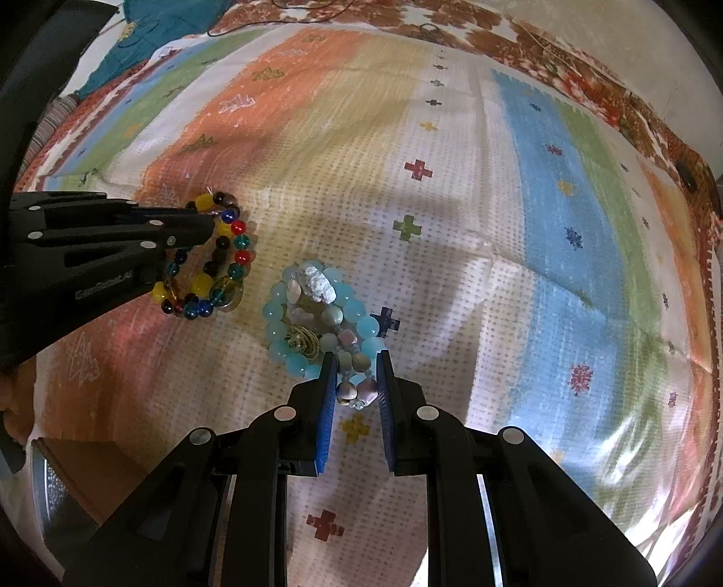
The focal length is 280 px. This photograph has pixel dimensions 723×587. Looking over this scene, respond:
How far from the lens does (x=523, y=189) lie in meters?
0.186

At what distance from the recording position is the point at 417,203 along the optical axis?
167 mm

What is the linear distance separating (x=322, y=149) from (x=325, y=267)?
98mm

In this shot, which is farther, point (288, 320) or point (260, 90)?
point (260, 90)

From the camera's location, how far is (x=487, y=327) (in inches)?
5.60

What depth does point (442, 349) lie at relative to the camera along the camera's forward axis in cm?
13.9

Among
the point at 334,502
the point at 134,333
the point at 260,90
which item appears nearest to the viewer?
the point at 334,502

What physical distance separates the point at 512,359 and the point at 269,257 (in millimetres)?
151

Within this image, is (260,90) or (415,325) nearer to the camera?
(415,325)

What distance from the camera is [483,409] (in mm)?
128

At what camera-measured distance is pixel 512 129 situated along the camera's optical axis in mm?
220

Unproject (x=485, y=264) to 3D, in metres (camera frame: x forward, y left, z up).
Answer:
(0.151, -0.073, 0.018)

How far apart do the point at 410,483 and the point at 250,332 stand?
0.115 metres

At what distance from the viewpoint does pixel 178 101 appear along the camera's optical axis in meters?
0.215

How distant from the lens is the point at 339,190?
0.168 metres

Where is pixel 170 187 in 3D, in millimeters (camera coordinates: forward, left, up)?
(174, 154, 88)

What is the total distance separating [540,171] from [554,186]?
0.018m
